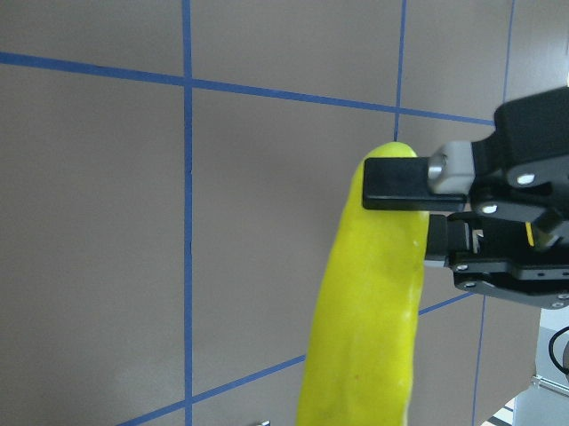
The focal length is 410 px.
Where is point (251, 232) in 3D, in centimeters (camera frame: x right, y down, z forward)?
(-4.5, 2.3, 55.7)

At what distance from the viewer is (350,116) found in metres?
0.648

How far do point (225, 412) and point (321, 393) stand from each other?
0.461 metres

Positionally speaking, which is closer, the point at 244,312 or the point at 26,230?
the point at 26,230

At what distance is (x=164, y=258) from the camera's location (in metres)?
0.483

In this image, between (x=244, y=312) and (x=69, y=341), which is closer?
(x=69, y=341)

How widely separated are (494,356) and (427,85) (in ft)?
2.533

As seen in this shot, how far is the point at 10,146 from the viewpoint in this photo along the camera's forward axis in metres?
0.375

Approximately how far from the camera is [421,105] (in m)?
0.760

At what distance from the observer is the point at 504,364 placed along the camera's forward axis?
1.159m

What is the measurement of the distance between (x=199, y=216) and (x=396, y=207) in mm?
369

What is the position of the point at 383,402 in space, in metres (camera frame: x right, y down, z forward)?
(0.038, 0.073, 0.160)

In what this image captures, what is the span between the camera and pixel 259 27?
0.524m

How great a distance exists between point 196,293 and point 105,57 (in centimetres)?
28.5

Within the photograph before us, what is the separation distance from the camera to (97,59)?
0.411m

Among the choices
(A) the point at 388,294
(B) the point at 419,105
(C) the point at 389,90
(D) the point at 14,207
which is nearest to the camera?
(A) the point at 388,294

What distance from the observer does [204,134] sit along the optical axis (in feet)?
1.621

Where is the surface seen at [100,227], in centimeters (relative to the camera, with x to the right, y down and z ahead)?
(-19.3, 1.4, 43.4)

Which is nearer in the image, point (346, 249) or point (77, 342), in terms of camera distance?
point (346, 249)

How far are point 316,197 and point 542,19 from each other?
86.6 centimetres

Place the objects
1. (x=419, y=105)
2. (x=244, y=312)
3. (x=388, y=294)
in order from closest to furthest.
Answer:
(x=388, y=294) → (x=244, y=312) → (x=419, y=105)

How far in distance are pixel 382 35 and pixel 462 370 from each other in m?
0.801

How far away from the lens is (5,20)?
36.0 centimetres
